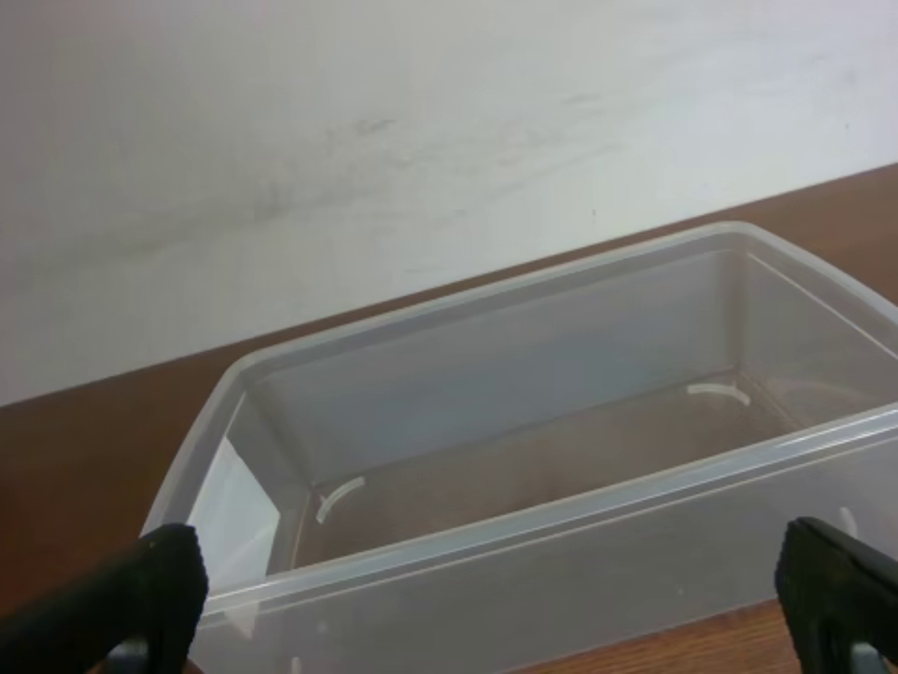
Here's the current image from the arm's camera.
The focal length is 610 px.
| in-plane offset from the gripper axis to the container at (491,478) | 0.3 centimetres left and 16.5 centimetres down |
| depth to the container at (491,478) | 36.7 centimetres |
